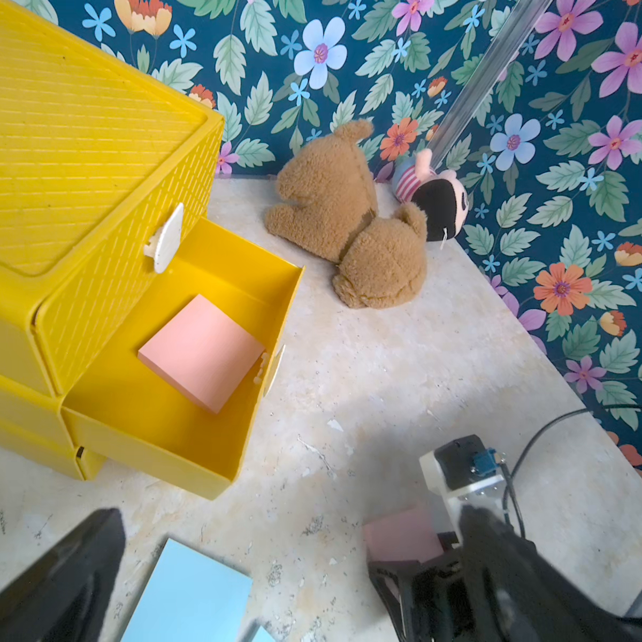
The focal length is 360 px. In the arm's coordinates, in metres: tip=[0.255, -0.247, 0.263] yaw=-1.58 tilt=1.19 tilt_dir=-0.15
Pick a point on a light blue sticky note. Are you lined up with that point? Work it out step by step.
Light blue sticky note: at (191, 607)
Where the gripper would land if it went straight down: (186, 601)
Offset right in the picture ≈ 0.005 m
Offset up in the picture ≈ -0.003 m
Picture right, in the arm's axes = (cos(yaw), sin(yaw)) = (cos(-1.58), sin(-1.58)) = (-0.009, -1.000)
Picture up, in the arm's axes = (-sin(yaw), cos(yaw)) = (1.000, -0.009)
Move = offset right × picture right + offset up × picture up = 0.005 × (-0.009, -1.000) + (-0.003) × (1.000, -0.009) = (-0.003, -0.005) m
Goal = tip + move = (0.255, -0.247) + (-0.003, -0.005) = (0.252, -0.252) m
Distance to move = √((-0.003)² + (-0.005)²) = 0.006 m
Lined up (within 0.02 m)? 0.006 < 0.02, so yes
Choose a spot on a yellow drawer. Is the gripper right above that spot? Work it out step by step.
Yellow drawer: at (1, 161)
Where the gripper would land if it went straight down: (186, 601)
Offset right in the picture ≈ -0.136 m
Offset up in the picture ≈ 0.137 m
Picture right, in the arm's axes = (cos(yaw), sin(yaw)) = (cos(-1.58), sin(-1.58)) = (-0.009, -1.000)
Picture up, in the arm's axes = (-sin(yaw), cos(yaw)) = (1.000, -0.009)
Move = offset right × picture right + offset up × picture up = -0.136 × (-0.009, -1.000) + 0.137 × (1.000, -0.009) = (0.138, 0.135) m
Goal = tip + move = (0.255, -0.247) + (0.138, 0.135) = (0.393, -0.112) m
Distance to move = √(0.138² + 0.135²) = 0.193 m
Lined up (within 0.02 m)? 0.193 ≥ 0.02, so no
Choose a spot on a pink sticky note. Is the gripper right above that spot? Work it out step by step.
Pink sticky note: at (201, 353)
Where the gripper would land if it went straight down: (186, 601)
Offset right in the picture ≈ -0.027 m (as if seen from straight overhead; perspective puts the point's pixel right of the landing spot)
Offset up in the picture ≈ 0.150 m
Picture right, in the arm's axes = (cos(yaw), sin(yaw)) = (cos(-1.58), sin(-1.58)) = (-0.009, -1.000)
Picture up, in the arm's axes = (-sin(yaw), cos(yaw)) = (1.000, -0.009)
Move = offset right × picture right + offset up × picture up = -0.027 × (-0.009, -1.000) + 0.150 × (1.000, -0.009) = (0.150, 0.026) m
Goal = tip + move = (0.255, -0.247) + (0.150, 0.026) = (0.405, -0.221) m
Distance to move = √(0.150² + 0.026²) = 0.152 m
Lined up (within 0.02 m)? 0.152 ≥ 0.02, so no
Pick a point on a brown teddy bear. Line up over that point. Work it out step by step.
Brown teddy bear: at (330, 221)
Where the gripper would land if it went straight down: (186, 601)
Offset right in the picture ≈ 0.102 m
Offset up in the picture ≈ 0.378 m
Picture right, in the arm's axes = (cos(yaw), sin(yaw)) = (cos(-1.58), sin(-1.58)) = (-0.009, -1.000)
Picture up, in the arm's axes = (-sin(yaw), cos(yaw)) = (1.000, -0.009)
Move = offset right × picture right + offset up × picture up = 0.102 × (-0.009, -1.000) + 0.378 × (1.000, -0.009) = (0.377, -0.105) m
Goal = tip + move = (0.255, -0.247) + (0.377, -0.105) = (0.632, -0.352) m
Distance to move = √(0.377² + (-0.105)²) = 0.391 m
Lined up before the move (within 0.02 m)? 0.391 ≥ 0.02, so no
